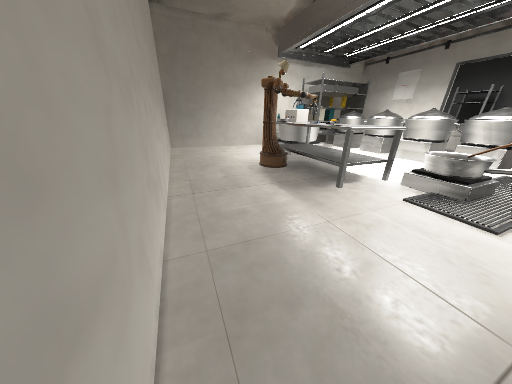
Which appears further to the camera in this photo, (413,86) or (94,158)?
(413,86)

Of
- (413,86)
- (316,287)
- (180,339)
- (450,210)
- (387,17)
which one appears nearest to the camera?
(180,339)

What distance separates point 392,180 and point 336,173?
2.906 ft

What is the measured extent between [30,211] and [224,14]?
6849mm

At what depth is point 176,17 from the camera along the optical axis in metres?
4.810

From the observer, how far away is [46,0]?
1.182 ft

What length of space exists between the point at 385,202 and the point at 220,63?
584.8 centimetres

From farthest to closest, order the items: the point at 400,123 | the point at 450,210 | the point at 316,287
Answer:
the point at 400,123 > the point at 450,210 > the point at 316,287

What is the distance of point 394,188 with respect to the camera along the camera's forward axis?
9.024ft

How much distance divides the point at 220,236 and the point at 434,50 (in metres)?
8.311

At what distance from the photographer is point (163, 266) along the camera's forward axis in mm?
1244

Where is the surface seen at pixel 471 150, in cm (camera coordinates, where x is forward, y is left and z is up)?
(381.3, -448.9, 86.5)

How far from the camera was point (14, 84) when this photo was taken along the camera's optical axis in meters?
0.258

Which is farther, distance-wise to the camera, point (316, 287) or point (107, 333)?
point (316, 287)

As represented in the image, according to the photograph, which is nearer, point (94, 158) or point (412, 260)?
point (94, 158)

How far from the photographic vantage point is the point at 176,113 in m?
5.573

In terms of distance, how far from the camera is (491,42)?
4.528m

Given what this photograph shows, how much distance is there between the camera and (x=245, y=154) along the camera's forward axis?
5051mm

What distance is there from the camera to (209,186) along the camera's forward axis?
2.686m

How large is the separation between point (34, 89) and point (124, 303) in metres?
0.543

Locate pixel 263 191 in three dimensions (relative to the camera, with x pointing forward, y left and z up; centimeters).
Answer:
(254.2, -10.4, 0.7)

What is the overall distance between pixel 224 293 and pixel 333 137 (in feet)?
24.564

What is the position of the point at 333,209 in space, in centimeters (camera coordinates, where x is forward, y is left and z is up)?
(207.5, -87.9, -19.8)
